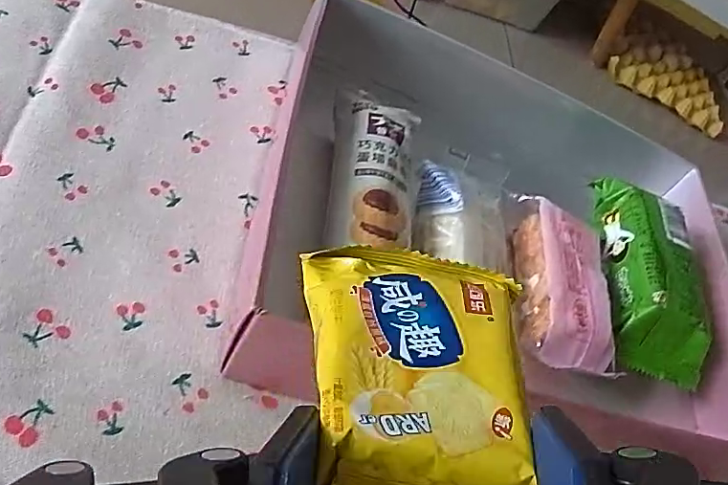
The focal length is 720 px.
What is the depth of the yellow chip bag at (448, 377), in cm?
15.0
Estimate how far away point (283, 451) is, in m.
0.11
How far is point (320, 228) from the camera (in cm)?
29.7
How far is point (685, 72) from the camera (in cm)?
136.1
